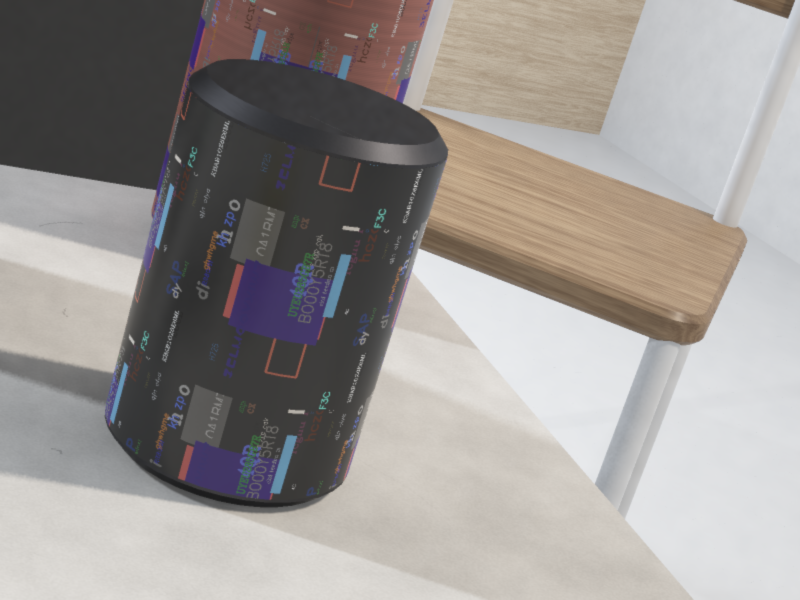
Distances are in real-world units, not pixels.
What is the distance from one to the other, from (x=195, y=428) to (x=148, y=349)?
0.084 feet

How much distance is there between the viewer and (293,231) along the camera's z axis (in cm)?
41.8

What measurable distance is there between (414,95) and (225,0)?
1247mm

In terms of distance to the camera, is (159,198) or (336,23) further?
(336,23)

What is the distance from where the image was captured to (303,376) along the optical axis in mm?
435

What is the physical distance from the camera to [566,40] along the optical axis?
4.116 meters

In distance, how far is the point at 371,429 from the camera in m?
0.524

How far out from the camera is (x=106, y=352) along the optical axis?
0.519 meters

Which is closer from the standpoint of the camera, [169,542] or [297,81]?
[169,542]

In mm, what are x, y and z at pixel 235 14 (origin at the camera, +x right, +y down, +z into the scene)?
(-60, -104, 587)

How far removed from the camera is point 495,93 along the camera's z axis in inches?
161.02

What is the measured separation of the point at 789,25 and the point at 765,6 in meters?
0.033

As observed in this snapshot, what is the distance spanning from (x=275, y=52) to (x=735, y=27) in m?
3.443

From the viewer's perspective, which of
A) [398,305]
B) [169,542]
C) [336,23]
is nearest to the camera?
[169,542]

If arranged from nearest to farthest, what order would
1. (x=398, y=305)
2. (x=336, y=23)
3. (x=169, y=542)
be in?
(x=169, y=542) < (x=398, y=305) < (x=336, y=23)

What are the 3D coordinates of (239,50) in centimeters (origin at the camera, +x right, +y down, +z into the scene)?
(-5.8, -9.1, 58.8)

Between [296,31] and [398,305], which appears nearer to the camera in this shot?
[398,305]

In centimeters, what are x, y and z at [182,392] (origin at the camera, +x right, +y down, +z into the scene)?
(-5.9, 2.5, 43.8)

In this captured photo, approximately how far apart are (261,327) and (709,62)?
364.9cm

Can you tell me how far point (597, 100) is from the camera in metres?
4.241

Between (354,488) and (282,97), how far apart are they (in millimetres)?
122

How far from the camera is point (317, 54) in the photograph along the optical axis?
581 mm

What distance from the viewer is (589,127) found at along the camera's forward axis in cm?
426.8
